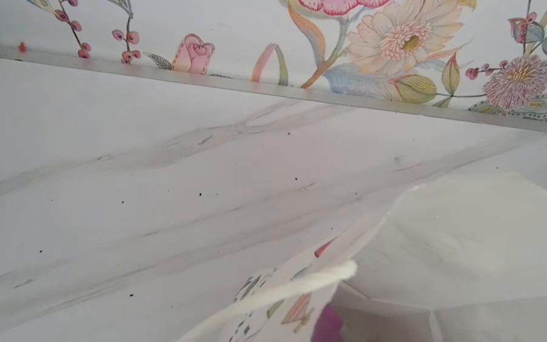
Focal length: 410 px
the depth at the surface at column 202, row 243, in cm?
40.3cm
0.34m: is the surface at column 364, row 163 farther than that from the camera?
yes
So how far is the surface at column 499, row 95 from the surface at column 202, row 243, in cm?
46.8cm
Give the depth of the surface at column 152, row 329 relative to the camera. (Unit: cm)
35.1cm
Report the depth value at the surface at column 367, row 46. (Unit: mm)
526mm
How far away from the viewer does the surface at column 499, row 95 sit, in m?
0.592m
